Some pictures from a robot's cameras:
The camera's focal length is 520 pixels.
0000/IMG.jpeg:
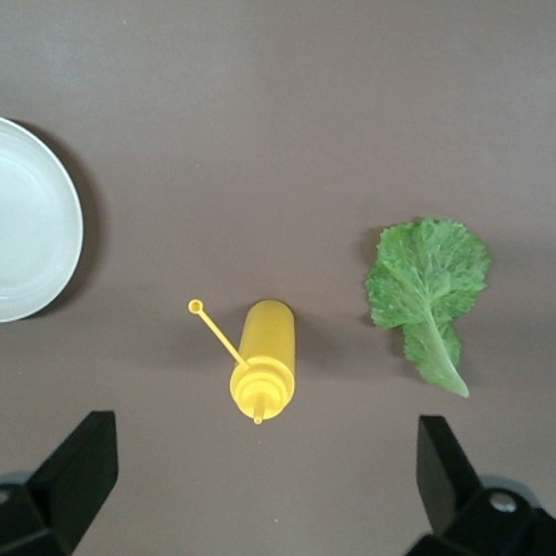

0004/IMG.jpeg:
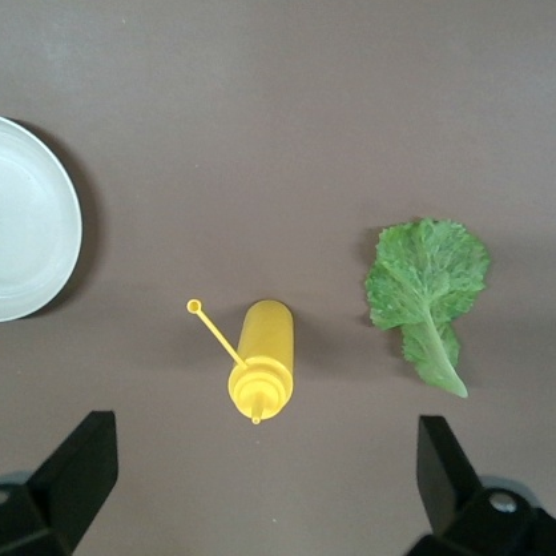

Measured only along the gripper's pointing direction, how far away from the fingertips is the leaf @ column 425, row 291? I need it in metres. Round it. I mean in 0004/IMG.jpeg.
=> 0.32
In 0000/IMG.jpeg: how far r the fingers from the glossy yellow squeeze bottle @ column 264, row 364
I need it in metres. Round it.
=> 0.22
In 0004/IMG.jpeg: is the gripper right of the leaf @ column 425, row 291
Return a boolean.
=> False
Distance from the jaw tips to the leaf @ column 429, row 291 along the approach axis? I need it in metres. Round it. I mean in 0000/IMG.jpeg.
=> 0.32
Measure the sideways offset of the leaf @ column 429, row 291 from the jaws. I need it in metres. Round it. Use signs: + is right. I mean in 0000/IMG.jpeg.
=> 0.13
